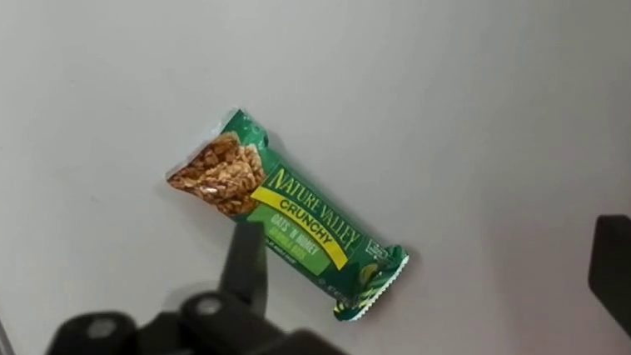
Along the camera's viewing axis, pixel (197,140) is 33.5 cm out.
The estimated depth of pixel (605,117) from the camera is 38.3 cm.
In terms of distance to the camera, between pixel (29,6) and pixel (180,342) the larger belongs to pixel (29,6).
